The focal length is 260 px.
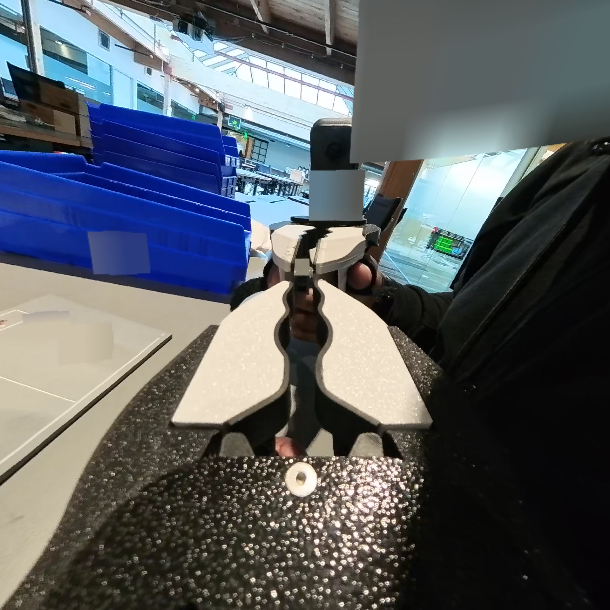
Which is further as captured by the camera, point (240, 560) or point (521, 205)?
point (521, 205)

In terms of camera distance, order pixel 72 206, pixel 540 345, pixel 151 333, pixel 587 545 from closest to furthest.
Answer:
1. pixel 587 545
2. pixel 540 345
3. pixel 151 333
4. pixel 72 206

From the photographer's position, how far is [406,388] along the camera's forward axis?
0.072 metres

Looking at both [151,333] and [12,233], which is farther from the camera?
[12,233]

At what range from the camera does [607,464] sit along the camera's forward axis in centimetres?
12.7

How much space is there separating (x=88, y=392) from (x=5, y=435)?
40mm

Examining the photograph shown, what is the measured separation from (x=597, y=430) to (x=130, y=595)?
0.675ft

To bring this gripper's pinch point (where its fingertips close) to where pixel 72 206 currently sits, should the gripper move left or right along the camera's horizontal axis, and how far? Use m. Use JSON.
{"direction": "left", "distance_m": 0.251}

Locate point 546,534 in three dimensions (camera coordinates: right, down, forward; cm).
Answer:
(13.4, 12.7, 14.2)

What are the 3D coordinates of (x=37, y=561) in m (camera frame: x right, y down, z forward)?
(-0.113, 0.108, 0.108)

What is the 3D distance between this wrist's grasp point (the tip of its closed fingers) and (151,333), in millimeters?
183

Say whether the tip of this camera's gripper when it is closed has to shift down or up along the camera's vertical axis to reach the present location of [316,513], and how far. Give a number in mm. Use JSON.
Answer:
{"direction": "down", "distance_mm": 47}

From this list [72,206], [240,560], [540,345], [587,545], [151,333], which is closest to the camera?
[240,560]

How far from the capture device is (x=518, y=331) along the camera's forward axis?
18.5 centimetres

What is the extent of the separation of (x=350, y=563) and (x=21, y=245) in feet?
1.426

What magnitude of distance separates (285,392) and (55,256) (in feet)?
1.264

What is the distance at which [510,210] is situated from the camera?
26.6 centimetres

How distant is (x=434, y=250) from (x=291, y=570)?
14.530 ft

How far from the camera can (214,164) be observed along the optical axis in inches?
23.71

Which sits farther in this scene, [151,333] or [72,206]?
[72,206]

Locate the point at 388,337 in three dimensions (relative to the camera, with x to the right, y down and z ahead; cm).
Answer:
(2.9, 1.1, 9.0)

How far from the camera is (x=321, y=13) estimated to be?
4.234 m

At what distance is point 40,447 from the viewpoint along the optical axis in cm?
14.5

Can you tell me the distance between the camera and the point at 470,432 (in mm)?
61

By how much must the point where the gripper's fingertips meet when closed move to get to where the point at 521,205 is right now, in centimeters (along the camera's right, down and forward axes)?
(21.9, -8.9, 11.5)

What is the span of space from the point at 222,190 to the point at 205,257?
0.400 metres

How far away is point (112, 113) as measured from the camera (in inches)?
21.78
